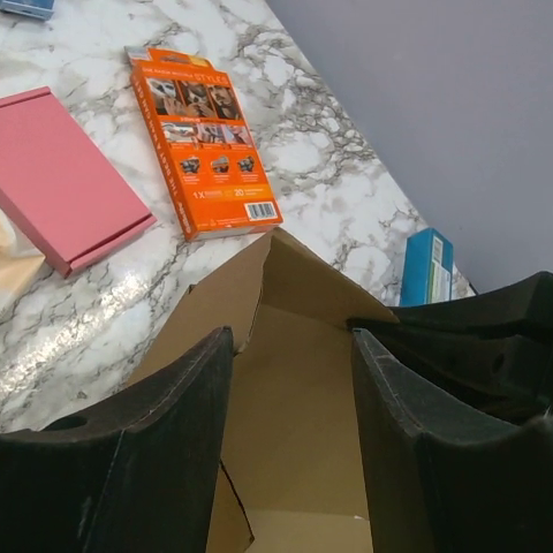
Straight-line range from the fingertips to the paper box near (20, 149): 0.284 meters.
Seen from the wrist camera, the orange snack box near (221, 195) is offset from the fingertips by 0.075 meters to the left.
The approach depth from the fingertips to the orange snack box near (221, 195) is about 0.247 meters.
